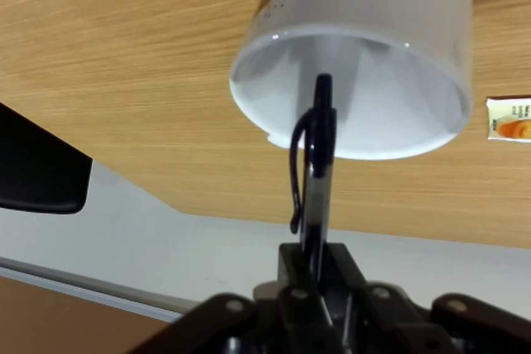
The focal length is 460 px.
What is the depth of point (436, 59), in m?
0.149
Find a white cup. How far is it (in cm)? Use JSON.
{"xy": [389, 43], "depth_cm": 14.5}
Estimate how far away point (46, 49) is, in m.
0.394
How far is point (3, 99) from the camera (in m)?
0.535
